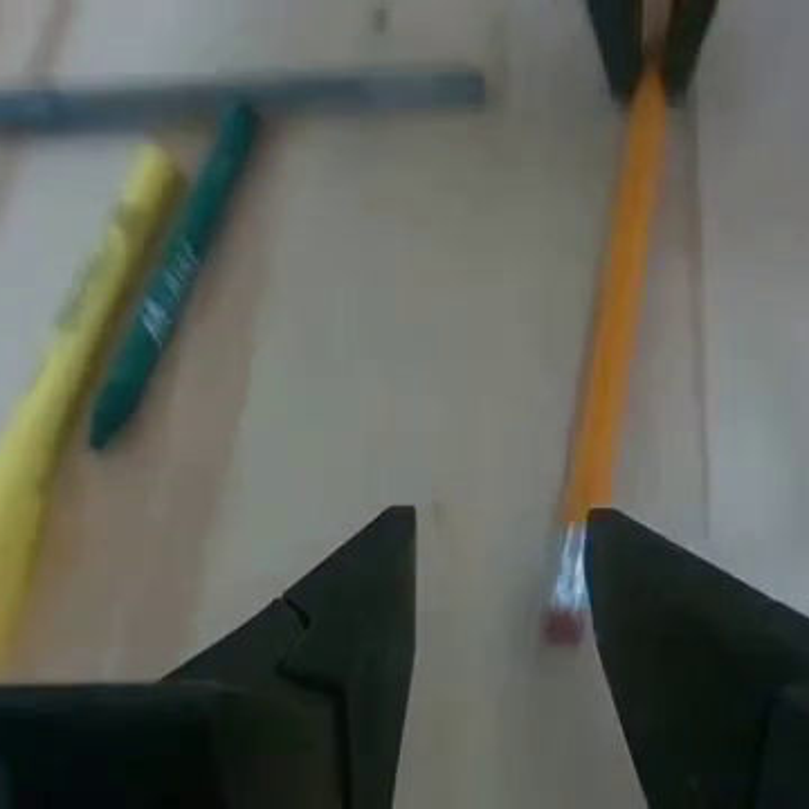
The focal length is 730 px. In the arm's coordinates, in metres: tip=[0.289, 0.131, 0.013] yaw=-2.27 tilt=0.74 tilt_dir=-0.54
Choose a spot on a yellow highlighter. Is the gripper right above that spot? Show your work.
Yellow highlighter: at (50, 428)
Where the gripper would land: (514, 565)
Offset right in the picture ≈ -0.094 m
Offset up in the picture ≈ 0.029 m
Picture right, in the arm's axes = (cos(yaw), sin(yaw)) = (cos(-2.27), sin(-2.27)) = (-0.644, -0.765)
Picture up, in the arm's axes = (-sin(yaw), cos(yaw)) = (0.765, -0.644)
Move = offset right × picture right + offset up × picture up = -0.094 × (-0.644, -0.765) + 0.029 × (0.765, -0.644) = (0.083, 0.053) m
Goal = tip + move = (0.289, 0.131) + (0.083, 0.053) = (0.372, 0.184) m
Length of the move = √(0.083² + 0.053²) = 0.098 m
Lined up (within 0.02 m)? 0.098 ≥ 0.02, so no
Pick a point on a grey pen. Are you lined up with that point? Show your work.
Grey pen: at (198, 95)
Where the gripper would land: (514, 565)
Offset right in the picture ≈ -0.074 m
Offset up in the picture ≈ 0.118 m
Picture right, in the arm's axes = (cos(yaw), sin(yaw)) = (cos(-2.27), sin(-2.27)) = (-0.644, -0.765)
Picture up, in the arm's axes = (-sin(yaw), cos(yaw)) = (0.765, -0.644)
Move = offset right × picture right + offset up × picture up = -0.074 × (-0.644, -0.765) + 0.118 × (0.765, -0.644) = (0.138, -0.019) m
Goal = tip + move = (0.289, 0.131) + (0.138, -0.019) = (0.427, 0.112) m
Length of the move = √(0.138² + (-0.019)²) = 0.139 m
Lined up (within 0.02 m)? 0.139 ≥ 0.02, so no
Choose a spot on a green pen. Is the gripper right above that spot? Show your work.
Green pen: at (174, 268)
Where the gripper would land: (514, 565)
Offset right in the picture ≈ -0.072 m
Offset up in the picture ≈ 0.066 m
Picture right, in the arm's axes = (cos(yaw), sin(yaw)) = (cos(-2.27), sin(-2.27)) = (-0.644, -0.765)
Picture up, in the arm's axes = (-sin(yaw), cos(yaw)) = (0.765, -0.644)
Move = offset right × picture right + offset up × picture up = -0.072 × (-0.644, -0.765) + 0.066 × (0.765, -0.644) = (0.097, 0.013) m
Goal = tip + move = (0.289, 0.131) + (0.097, 0.013) = (0.386, 0.144) m
Length of the move = √(0.097² + 0.013²) = 0.098 m
Lined up (within 0.02 m)? 0.098 ≥ 0.02, so no
